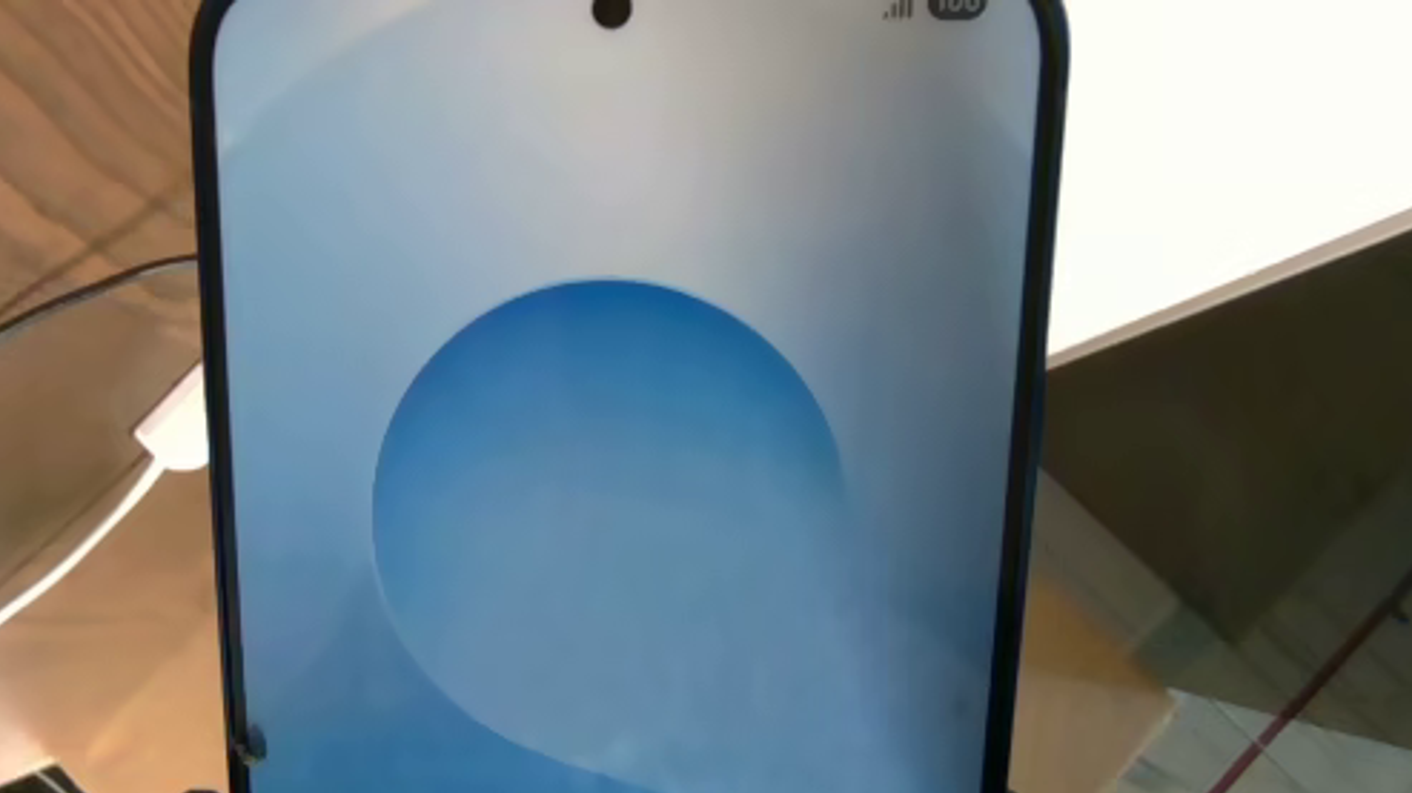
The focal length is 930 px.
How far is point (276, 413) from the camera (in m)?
0.086
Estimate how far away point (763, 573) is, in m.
0.086
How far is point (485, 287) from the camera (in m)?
0.083
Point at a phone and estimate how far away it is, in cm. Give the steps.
Pixel: (628, 241)
Edges: (216, 515), (1026, 515)
Size in the image = 1026 - 216 = 810 px
Actual size ≈ 7.5 cm
Depth = focal length × actual size / size in the image = 930 × 7.5 / 810 = 8.6 cm
